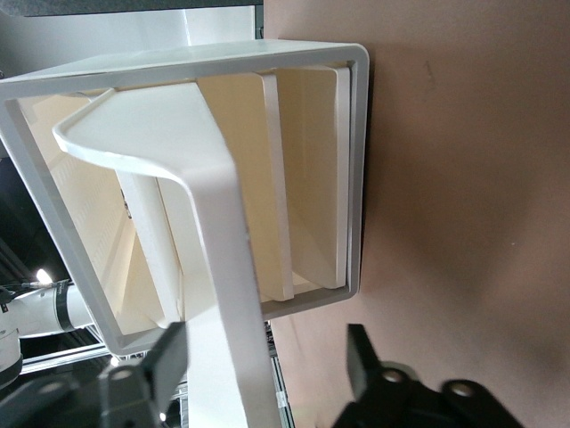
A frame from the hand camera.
Which one is farther, camera-wise: the surface at (x=222, y=162) or the surface at (x=373, y=135)? -> surface at (x=373, y=135)
How far into the scene is the surface at (x=555, y=136), counting from the camera? (Unit: cm) Leave out the unit. -> 15.3
What's the distance from my viewpoint to the surface at (x=403, y=351)? (Unit: cm) Leave out the unit. -> 33.2
Which one is more in the foreground, the surface at (x=275, y=74) or the surface at (x=159, y=147)? -> surface at (x=159, y=147)
